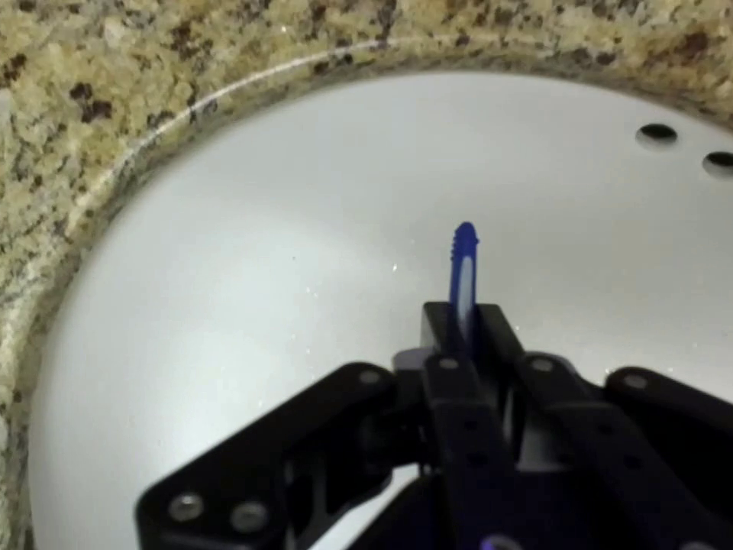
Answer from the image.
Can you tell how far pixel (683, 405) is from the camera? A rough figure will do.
Roughly 11 cm.
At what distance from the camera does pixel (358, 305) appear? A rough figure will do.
Roughly 23 cm.
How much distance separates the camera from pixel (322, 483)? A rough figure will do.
Roughly 10 cm.
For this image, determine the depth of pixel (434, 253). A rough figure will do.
Roughly 23 cm.
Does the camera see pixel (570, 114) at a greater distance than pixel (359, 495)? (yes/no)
Yes.
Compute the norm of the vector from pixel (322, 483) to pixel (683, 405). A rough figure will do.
Roughly 7 cm.
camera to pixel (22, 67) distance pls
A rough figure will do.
Roughly 24 cm.
